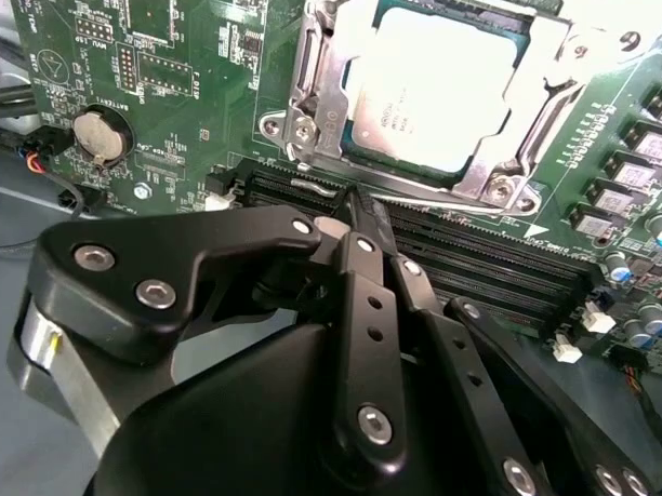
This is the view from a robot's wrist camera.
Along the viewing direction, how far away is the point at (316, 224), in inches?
About 5.0 inches.

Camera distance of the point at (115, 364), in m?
About 0.070 metres from the camera.

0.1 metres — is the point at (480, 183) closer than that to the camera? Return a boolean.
false

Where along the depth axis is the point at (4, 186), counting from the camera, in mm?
Estimated at 194 millimetres.

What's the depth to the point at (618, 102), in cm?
It's roughly 12.6 centimetres from the lens.

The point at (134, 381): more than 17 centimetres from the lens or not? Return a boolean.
false

